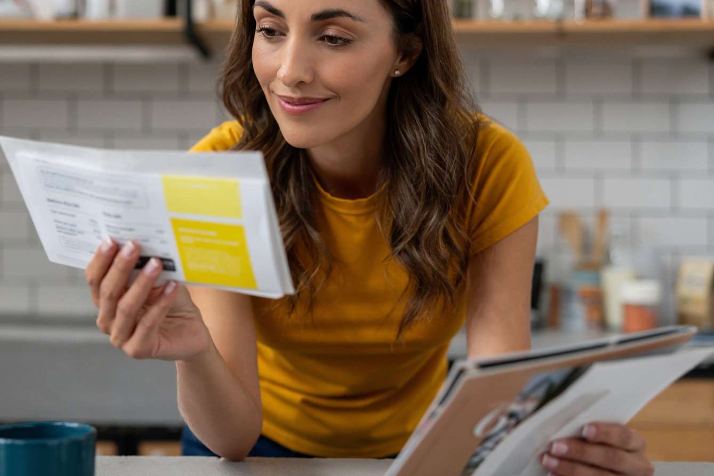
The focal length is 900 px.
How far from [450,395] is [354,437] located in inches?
29.0

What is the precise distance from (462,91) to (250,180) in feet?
2.27

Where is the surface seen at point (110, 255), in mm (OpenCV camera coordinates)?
(-246, 18, 885)

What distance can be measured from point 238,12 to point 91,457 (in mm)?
750

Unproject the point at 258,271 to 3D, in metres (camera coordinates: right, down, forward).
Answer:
(-0.09, 0.03, 0.81)

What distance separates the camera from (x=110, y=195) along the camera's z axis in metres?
0.82

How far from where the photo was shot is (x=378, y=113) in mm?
1374

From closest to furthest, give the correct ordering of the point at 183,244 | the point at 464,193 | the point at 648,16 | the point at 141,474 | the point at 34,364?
the point at 183,244 < the point at 141,474 < the point at 464,193 < the point at 34,364 < the point at 648,16

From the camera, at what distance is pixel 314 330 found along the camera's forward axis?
1333mm

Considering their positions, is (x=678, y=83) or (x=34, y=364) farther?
(x=678, y=83)

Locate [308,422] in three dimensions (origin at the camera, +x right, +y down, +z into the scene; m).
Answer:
(-0.08, 0.29, 1.41)

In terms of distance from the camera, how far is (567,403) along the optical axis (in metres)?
0.79

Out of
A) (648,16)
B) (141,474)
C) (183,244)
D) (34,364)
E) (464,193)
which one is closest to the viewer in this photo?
(183,244)

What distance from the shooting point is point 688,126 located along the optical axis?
3072 mm

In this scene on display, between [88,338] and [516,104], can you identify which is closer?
[88,338]

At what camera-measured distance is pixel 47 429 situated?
0.81 meters

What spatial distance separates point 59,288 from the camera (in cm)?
299

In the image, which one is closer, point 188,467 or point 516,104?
point 188,467

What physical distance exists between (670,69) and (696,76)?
0.09 meters

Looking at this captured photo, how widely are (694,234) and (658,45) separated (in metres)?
0.63

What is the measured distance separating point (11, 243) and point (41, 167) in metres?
2.31

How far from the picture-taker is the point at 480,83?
9.98 ft

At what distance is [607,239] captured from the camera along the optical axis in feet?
9.92
